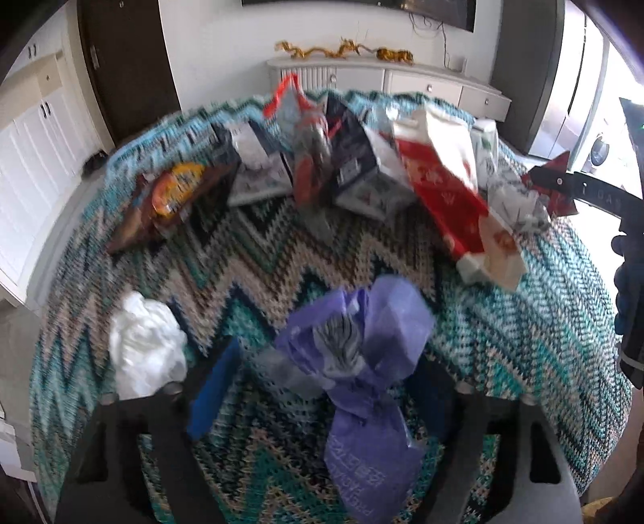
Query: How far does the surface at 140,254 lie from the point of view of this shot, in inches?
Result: Roughly 6.1 in.
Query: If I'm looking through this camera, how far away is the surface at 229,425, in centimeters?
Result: Roughly 9.7 cm from the viewpoint.
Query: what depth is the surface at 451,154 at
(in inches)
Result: That's 5.2 in.
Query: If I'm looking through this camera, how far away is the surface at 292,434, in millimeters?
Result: The camera is 96 mm from the surface at 292,434.
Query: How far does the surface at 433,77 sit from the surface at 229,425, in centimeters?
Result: Somewhere around 175.7 cm.
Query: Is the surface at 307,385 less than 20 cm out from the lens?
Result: Yes
